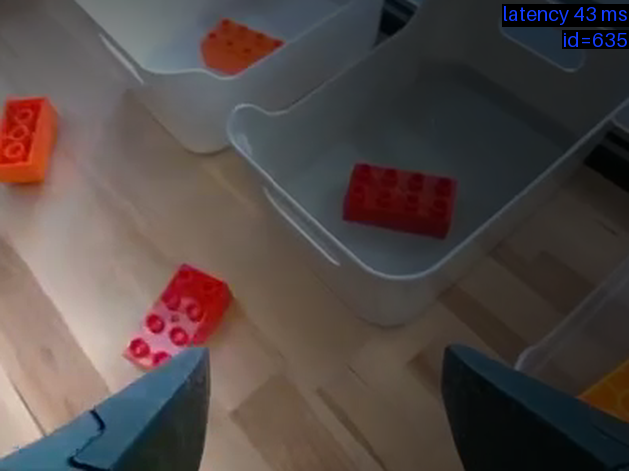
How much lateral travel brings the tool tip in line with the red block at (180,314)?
Left: 0.070 metres

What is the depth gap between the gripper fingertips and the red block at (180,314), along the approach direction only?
0.171 metres

